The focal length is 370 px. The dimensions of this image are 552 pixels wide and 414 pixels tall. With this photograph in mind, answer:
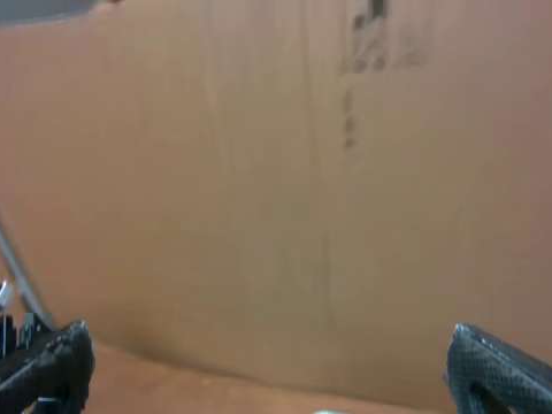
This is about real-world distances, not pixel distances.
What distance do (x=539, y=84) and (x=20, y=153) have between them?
0.91 meters

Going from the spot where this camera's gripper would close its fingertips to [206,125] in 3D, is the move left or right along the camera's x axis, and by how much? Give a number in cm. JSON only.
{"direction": "left", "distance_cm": 10.7}

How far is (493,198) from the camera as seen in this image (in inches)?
19.60

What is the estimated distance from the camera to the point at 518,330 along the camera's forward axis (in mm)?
567

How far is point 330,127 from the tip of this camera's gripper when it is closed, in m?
0.46

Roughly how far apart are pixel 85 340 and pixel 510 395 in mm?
94

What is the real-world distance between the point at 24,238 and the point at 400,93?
91.3 cm

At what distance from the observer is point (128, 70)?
0.58 metres

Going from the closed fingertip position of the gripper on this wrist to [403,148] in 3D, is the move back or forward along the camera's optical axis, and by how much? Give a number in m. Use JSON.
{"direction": "forward", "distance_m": 0.410}

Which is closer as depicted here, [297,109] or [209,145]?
[297,109]

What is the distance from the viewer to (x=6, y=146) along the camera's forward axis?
77.3 cm

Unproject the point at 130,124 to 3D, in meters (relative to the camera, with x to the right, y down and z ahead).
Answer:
(-0.248, -0.140, 0.629)

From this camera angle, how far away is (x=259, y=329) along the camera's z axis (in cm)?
73.5

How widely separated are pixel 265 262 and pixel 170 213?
0.20 m

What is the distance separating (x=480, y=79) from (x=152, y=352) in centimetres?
87.2

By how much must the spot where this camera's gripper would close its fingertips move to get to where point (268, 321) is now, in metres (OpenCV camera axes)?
(-0.013, 0.185, 0.622)

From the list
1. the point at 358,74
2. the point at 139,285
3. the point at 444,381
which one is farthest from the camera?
the point at 139,285

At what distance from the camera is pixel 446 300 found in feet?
1.91

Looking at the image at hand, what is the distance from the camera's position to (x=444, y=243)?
544mm

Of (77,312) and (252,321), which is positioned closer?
(252,321)

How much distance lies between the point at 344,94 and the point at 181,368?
2.397ft

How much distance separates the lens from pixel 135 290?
2.687ft

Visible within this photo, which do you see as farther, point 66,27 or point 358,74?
point 66,27

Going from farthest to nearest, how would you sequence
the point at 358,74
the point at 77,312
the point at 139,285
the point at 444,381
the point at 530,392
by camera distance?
1. the point at 77,312
2. the point at 139,285
3. the point at 444,381
4. the point at 358,74
5. the point at 530,392

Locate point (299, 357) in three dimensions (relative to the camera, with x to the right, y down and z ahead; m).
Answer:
(0.046, 0.295, 0.734)

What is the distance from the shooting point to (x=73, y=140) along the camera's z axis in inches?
27.20

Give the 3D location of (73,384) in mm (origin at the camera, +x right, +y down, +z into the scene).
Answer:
(-48, 42, 86)
